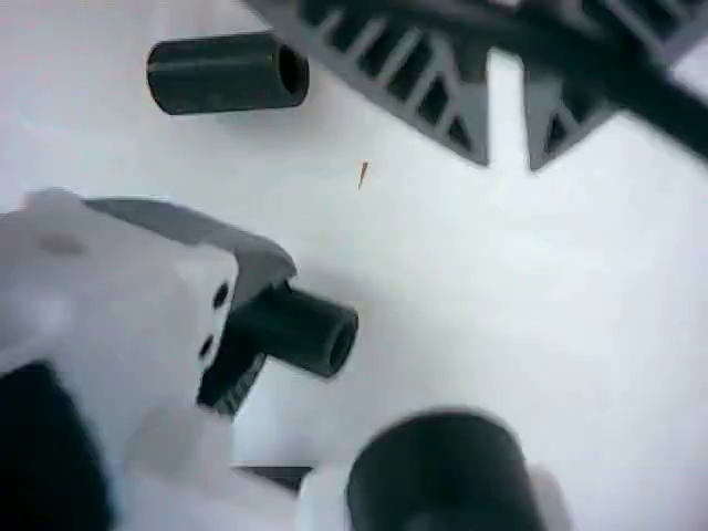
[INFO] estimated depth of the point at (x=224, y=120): 28.0 centimetres
